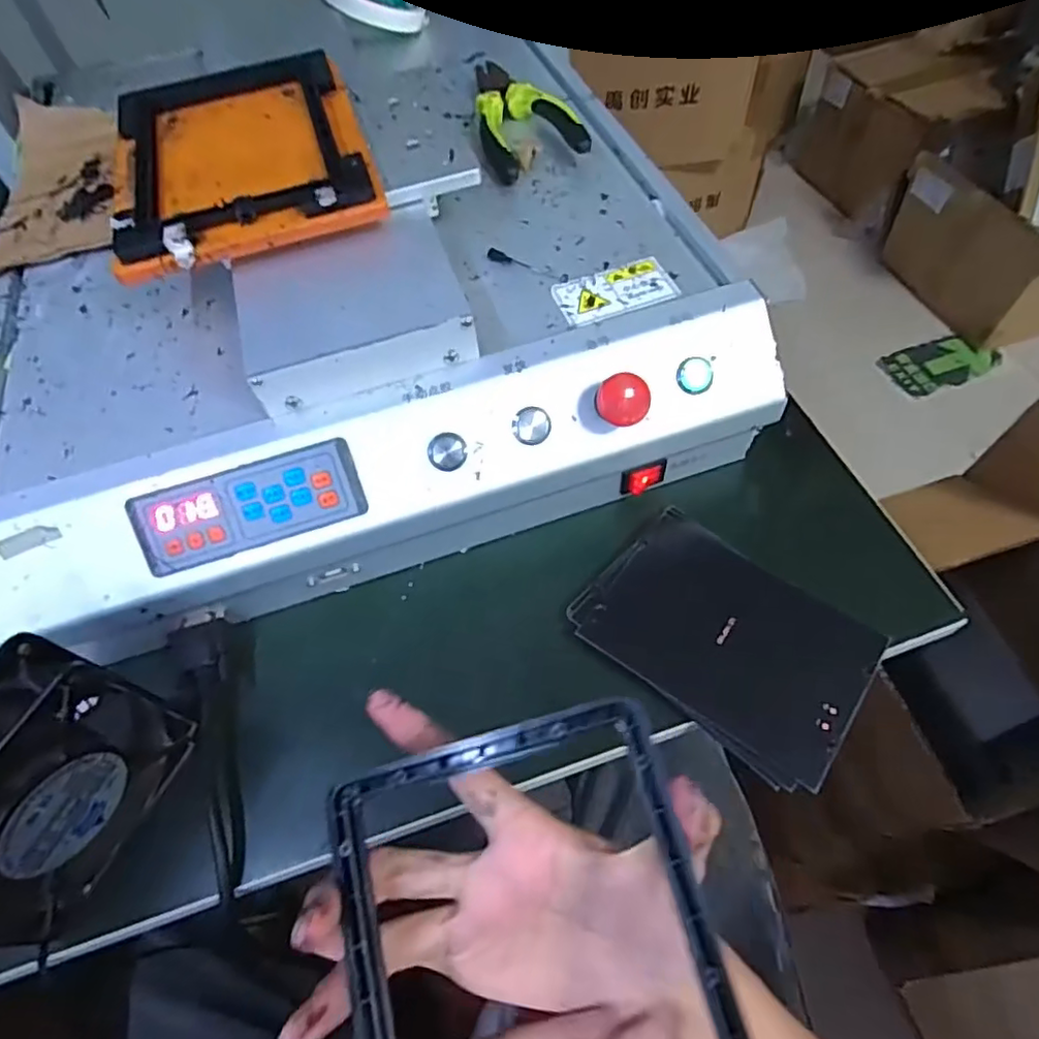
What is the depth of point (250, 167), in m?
0.383
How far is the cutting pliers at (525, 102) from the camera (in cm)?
46.9
